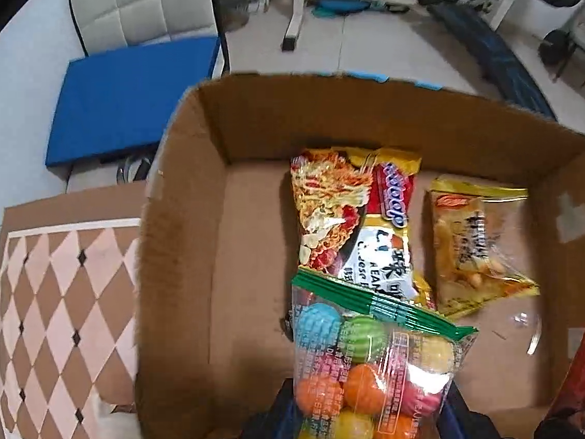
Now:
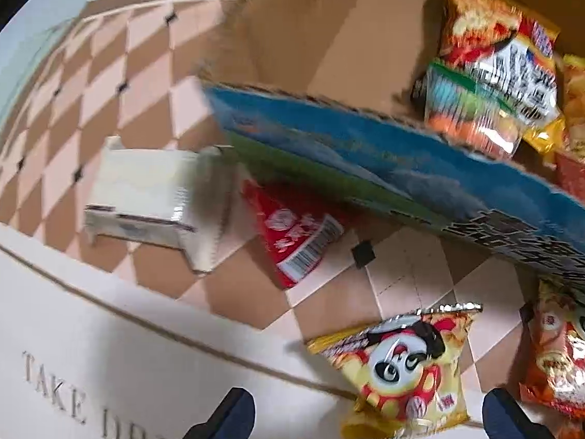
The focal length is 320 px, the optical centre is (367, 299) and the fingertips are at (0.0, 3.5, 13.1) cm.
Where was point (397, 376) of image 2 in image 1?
out of view
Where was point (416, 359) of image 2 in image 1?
out of view
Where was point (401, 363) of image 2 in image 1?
out of view
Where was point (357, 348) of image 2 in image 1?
out of view
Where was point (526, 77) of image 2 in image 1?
[377, 275]
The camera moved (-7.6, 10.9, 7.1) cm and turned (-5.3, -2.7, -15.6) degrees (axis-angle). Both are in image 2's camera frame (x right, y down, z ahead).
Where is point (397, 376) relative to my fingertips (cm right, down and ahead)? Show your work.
In image 1: out of view, so can't triangulate
Depth ≈ 14.8 cm
Right of the camera = (x − centre x) × depth / focal length = (397 − 367) × 14.8 / 320 = 1.4 cm
Down from the camera = (y − centre y) × depth / focal length = (376 − 299) × 14.8 / 320 = 3.6 cm
Offset = (right, down, depth) − fingertips = (1.4, 3.6, 14.8) − (0.0, 3.5, 13.1) = (1.4, 0.1, 1.7) cm
Between the fingers? no
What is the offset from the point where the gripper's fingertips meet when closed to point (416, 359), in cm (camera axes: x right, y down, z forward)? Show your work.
In image 1: out of view, so can't triangulate
Depth ≈ 15.0 cm
Right of the camera = (x − centre x) × depth / focal length = (416 − 367) × 15.0 / 320 = 2.3 cm
Down from the camera = (y − centre y) × depth / focal length = (359 − 299) × 15.0 / 320 = 2.8 cm
Offset = (right, down, depth) − fingertips = (2.3, 2.8, 15.0) − (0.0, 3.5, 13.1) = (2.3, -0.7, 1.9) cm
Between the fingers? no
